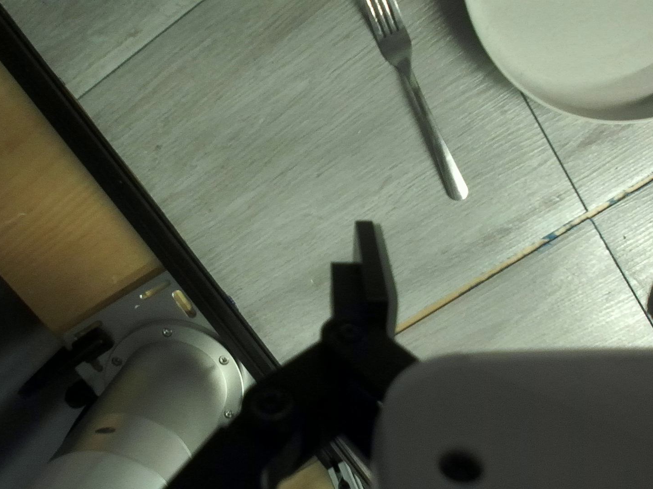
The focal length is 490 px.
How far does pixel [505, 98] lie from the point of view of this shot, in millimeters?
About 381 mm.

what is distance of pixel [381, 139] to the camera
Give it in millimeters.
About 391 mm.

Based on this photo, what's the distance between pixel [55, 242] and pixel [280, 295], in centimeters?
About 20.1 cm.

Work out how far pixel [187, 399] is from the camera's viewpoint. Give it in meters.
About 0.358 m.

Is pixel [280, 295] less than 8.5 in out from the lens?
No.

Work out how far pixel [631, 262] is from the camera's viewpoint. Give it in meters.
About 0.415 m.

